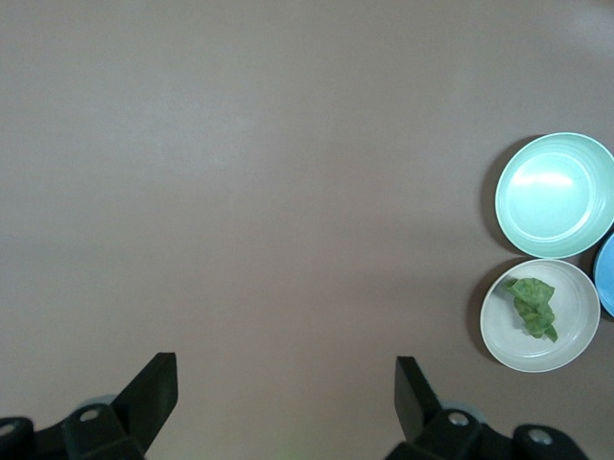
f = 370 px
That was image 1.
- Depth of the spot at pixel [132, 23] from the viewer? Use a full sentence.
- In camera coordinates, the spot at pixel [132, 23] has a depth of 56.6 cm.
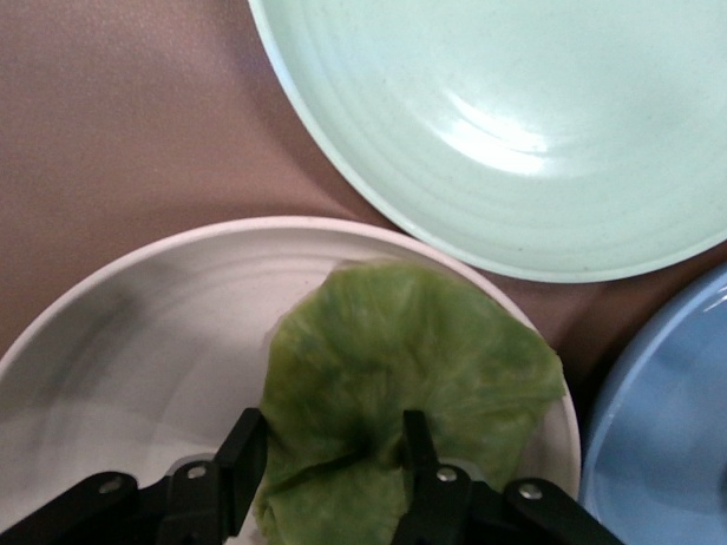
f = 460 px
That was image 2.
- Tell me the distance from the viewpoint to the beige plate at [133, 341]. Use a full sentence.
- The beige plate at [133, 341] has a depth from the camera of 14.2 cm.
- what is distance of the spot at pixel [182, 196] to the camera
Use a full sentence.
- In camera coordinates, the spot at pixel [182, 196] has a depth of 14.5 cm.
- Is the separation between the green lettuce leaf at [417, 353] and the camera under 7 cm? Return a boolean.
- false
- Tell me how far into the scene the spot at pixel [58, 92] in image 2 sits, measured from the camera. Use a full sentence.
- The distance from the camera to the spot at pixel [58, 92] in image 2 is 13.4 cm.
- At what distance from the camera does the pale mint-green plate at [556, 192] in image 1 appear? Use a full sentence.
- The photo places the pale mint-green plate at [556, 192] in image 1 at a depth of 59.6 cm.
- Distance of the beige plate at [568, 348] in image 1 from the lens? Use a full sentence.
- The range from the camera to the beige plate at [568, 348] in image 1 is 62.7 cm.
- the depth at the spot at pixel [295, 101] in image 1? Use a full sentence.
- The spot at pixel [295, 101] in image 1 lies at roughly 58.3 cm from the camera.
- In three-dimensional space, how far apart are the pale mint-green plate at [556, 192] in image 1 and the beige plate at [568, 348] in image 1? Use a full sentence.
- The distance separating the pale mint-green plate at [556, 192] in image 1 and the beige plate at [568, 348] in image 1 is roughly 26.8 cm.
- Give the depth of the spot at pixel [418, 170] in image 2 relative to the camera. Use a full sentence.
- The estimated depth of the spot at pixel [418, 170] in image 2 from the camera is 14.0 cm.
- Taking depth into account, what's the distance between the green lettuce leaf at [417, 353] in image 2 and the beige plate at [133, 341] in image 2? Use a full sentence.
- Measured in 3D, the distance from the green lettuce leaf at [417, 353] in image 2 to the beige plate at [133, 341] in image 2 is 8.9 cm.
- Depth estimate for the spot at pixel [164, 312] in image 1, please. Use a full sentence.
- The scene depth at the spot at pixel [164, 312] in image 1 is 63.4 cm.
